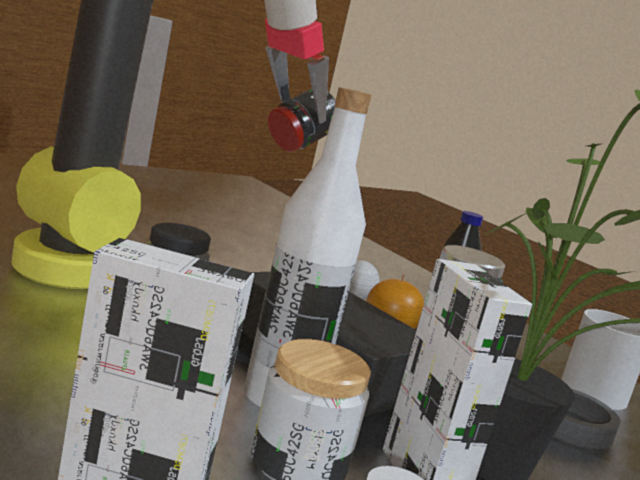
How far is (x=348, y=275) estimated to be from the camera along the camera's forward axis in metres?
0.661

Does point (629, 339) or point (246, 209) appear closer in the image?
point (629, 339)

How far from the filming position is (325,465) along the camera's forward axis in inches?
22.06

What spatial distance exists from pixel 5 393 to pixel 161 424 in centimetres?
20.6

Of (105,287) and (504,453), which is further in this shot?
(504,453)

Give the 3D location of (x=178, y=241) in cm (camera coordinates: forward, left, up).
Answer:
(68.3, 13.3, -0.1)

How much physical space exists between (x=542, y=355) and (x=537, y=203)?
5.31 inches

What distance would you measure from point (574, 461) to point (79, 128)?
2.090ft

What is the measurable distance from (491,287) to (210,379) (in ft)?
0.761

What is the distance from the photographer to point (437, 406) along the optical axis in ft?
1.897

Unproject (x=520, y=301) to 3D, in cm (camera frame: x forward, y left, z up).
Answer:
(54.3, -15.0, -4.6)

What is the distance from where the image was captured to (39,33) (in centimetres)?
386.7

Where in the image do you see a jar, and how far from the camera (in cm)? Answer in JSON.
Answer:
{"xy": [299, 121], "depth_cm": 111.9}

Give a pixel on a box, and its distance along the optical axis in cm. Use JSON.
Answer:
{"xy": [455, 373], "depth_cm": 56.0}

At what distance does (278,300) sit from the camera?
65.9 cm

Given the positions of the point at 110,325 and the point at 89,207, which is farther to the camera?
the point at 89,207

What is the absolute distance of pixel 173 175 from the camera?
1.569m

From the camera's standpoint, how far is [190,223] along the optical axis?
123.4 centimetres

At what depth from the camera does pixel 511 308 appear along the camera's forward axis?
54.0 centimetres
